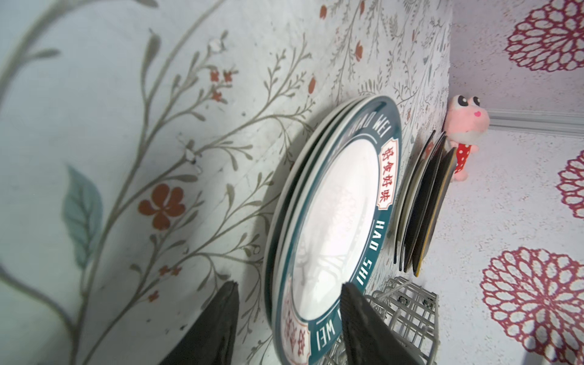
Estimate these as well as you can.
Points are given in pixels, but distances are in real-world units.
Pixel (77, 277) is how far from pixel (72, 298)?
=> 0.7cm
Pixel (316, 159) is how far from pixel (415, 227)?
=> 30.0cm
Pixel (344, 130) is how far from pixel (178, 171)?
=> 7.4cm
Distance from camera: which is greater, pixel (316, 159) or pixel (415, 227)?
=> Pixel (415, 227)
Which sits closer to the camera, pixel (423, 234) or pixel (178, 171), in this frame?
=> Pixel (178, 171)
